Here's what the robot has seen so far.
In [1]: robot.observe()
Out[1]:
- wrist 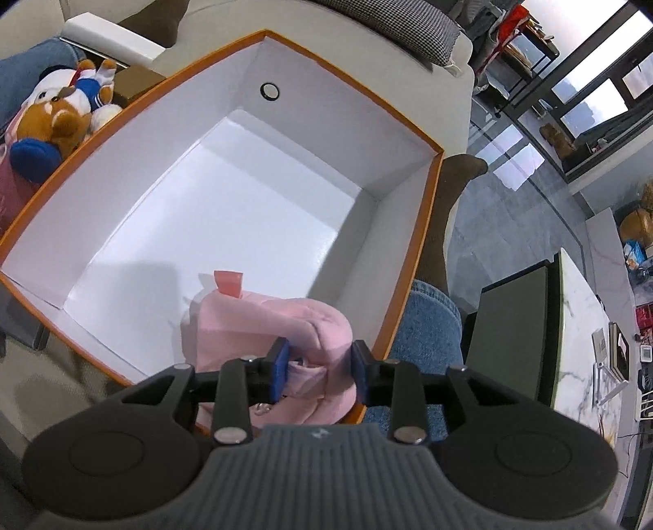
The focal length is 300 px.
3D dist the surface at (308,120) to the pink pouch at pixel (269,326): 23.3 centimetres
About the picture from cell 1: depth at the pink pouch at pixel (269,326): 14.0 centimetres
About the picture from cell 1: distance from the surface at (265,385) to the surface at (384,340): 9.4 centimetres
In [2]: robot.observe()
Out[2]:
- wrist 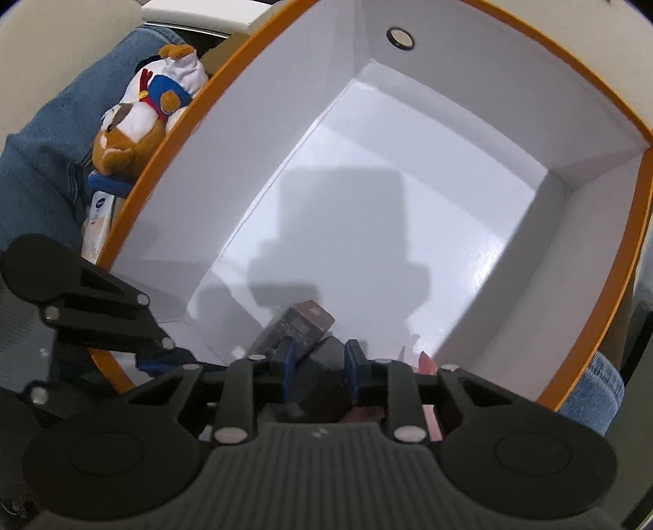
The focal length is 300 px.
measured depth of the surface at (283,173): 23.0 centimetres
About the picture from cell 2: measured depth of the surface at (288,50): 15.3 centimetres
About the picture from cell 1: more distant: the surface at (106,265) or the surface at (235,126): The surface at (235,126)
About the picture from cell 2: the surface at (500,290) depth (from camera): 18.1 centimetres
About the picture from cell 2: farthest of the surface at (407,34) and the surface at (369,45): The surface at (369,45)
